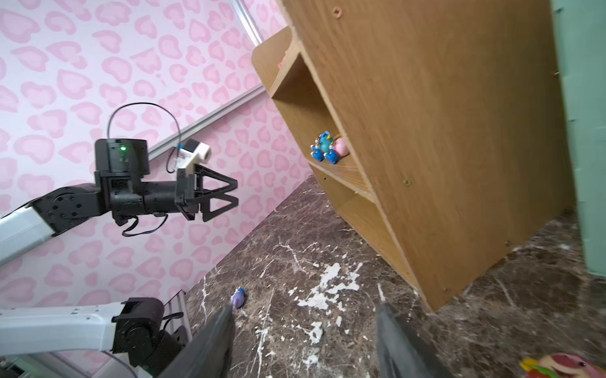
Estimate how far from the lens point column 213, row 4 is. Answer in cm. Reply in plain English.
Point column 213, row 4 is at a depth of 81 cm.
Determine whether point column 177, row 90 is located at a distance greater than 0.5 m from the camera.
Yes.
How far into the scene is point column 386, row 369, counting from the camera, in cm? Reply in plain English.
Seen from the camera, point column 386, row 369 lies at a depth of 8 cm.
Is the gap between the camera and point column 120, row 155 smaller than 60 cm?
Yes.
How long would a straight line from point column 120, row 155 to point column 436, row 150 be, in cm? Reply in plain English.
Measured in 3D, the distance from point column 120, row 155 to point column 436, row 150 is 46 cm.
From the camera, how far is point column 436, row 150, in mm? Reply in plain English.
The estimated depth of point column 436, row 150 from the camera is 221 mm.
